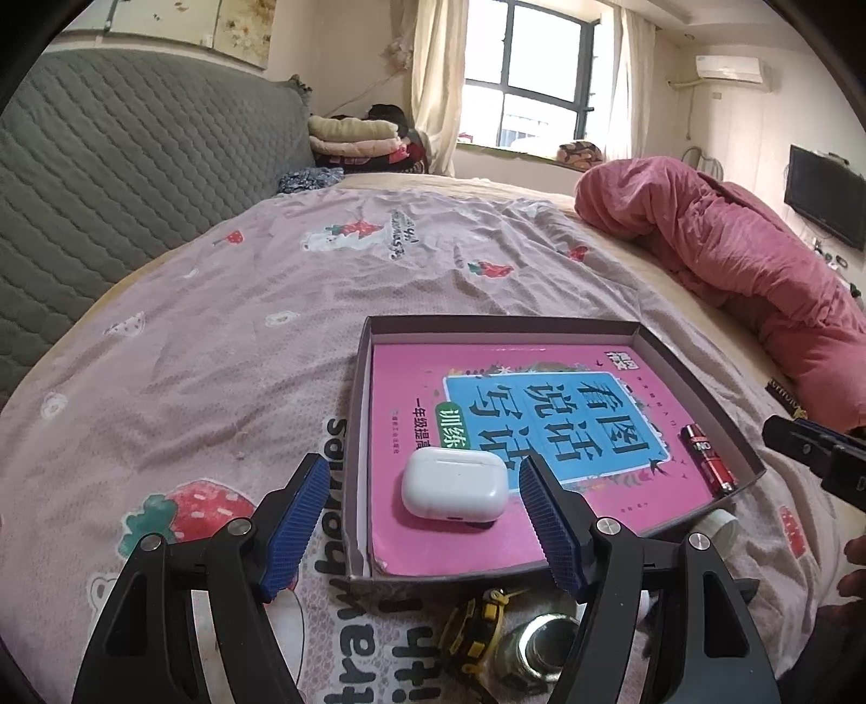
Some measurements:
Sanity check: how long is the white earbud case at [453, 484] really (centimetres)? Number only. 5.9
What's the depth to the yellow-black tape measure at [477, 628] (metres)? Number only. 0.104
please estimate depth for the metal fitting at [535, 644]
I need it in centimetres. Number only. 10.1
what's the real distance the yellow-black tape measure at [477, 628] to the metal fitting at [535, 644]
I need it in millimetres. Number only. 29
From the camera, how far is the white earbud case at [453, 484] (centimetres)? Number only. 17.1
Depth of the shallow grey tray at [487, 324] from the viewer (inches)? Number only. 12.3
